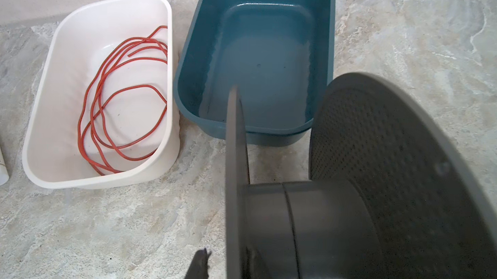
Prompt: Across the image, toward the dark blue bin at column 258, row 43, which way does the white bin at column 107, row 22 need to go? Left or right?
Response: Right.

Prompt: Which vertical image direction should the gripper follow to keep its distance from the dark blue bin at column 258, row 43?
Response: Down.

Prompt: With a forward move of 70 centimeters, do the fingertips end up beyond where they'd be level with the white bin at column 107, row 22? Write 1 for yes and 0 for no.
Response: 1

